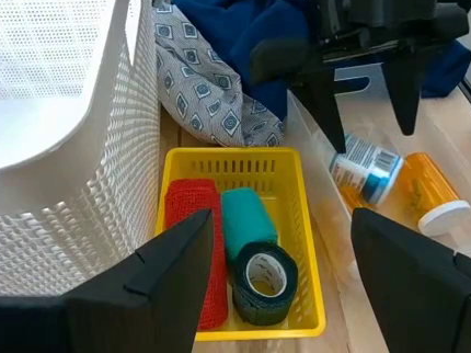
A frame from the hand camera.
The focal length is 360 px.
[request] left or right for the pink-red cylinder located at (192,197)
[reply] left
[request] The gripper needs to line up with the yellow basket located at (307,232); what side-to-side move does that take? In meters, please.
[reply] right by 0.030 meters
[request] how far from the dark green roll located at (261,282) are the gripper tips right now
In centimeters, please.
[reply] ~16.4 centimeters
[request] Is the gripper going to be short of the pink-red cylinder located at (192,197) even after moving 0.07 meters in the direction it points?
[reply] yes
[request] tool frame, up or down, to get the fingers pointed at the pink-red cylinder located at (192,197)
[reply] down
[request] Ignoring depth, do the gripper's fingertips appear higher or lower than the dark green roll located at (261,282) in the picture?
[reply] higher
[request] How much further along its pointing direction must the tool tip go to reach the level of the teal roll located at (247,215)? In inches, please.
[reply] ~6.2 inches
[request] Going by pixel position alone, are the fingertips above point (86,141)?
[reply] no
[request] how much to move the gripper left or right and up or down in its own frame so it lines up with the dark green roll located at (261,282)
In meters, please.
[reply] left by 0.004 meters, down by 0.116 meters
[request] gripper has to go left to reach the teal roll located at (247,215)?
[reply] yes
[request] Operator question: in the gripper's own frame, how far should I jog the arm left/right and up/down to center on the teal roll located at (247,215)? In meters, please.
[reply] left by 0.015 meters, down by 0.083 meters
